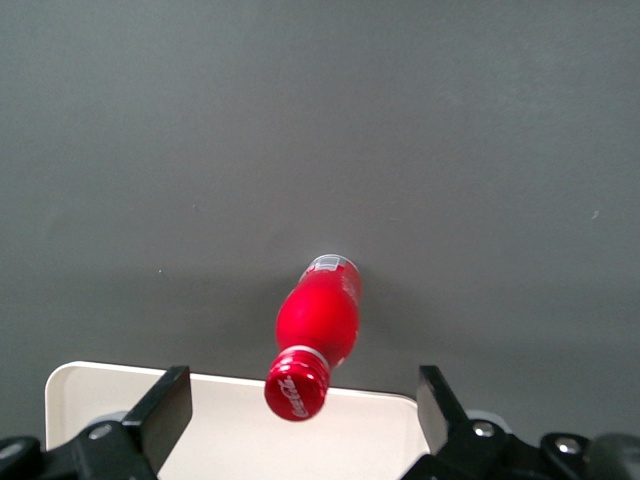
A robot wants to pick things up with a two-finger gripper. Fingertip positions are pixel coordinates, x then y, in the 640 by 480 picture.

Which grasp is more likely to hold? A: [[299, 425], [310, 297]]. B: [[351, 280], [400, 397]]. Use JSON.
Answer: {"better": "A", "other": "misses"}

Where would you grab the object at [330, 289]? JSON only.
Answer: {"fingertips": [[261, 331], [355, 356]]}

